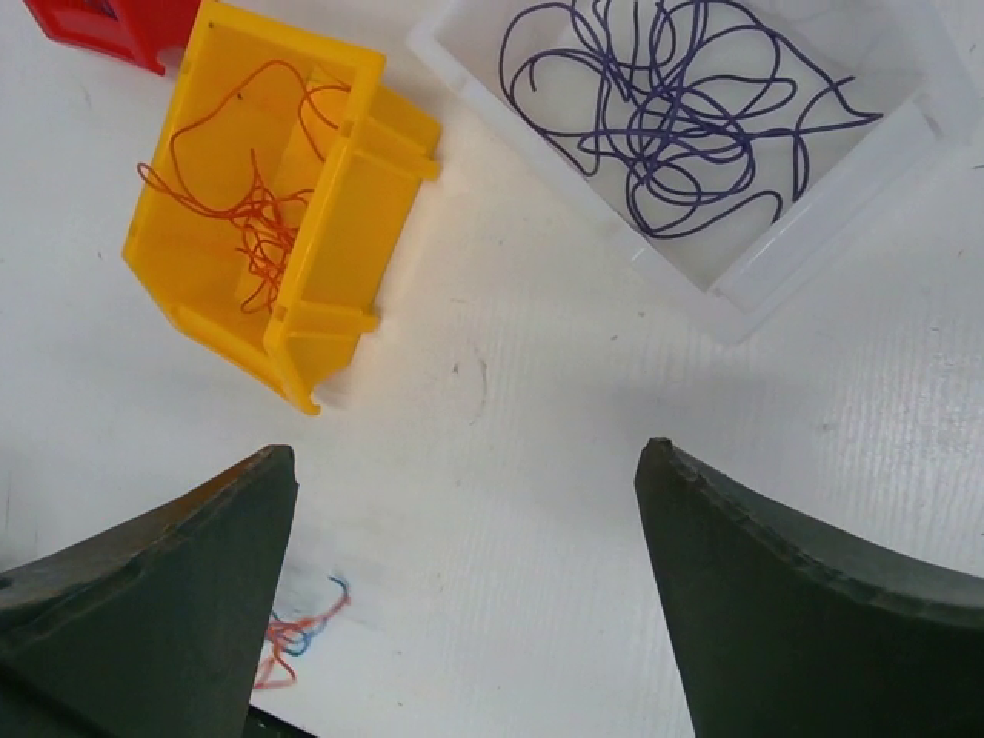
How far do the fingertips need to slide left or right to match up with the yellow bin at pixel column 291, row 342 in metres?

left by 0.080 m

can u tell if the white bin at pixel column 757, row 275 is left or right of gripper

right

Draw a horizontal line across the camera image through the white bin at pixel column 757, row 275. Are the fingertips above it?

no

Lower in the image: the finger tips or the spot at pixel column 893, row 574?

the spot at pixel column 893, row 574

